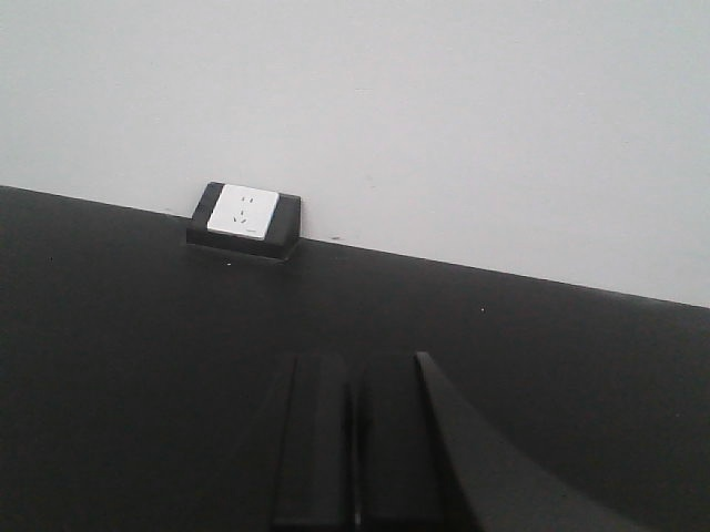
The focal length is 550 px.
Could you estimate how far point (347, 280) is from the camera, in inches? Leave out the unit.
28.5
From where this photo was taken, how far away is point (576, 93), in inches? Leave out the unit.
27.1
Depth of point (539, 307) from the viewer, in inches? Leave out the unit.
28.2
How far off is point (209, 42) from whoever took this picture, in inches? Leave out the unit.
29.0
What is the distance between point (576, 93) and point (559, 211), measured point to point, in inches? Leave out the unit.
6.1
For this image, determine the depth of point (559, 211). In inches, please. Leave out the unit.
29.6
Are the camera and point (666, 207) separated by more than 40 in? Yes or no?
no
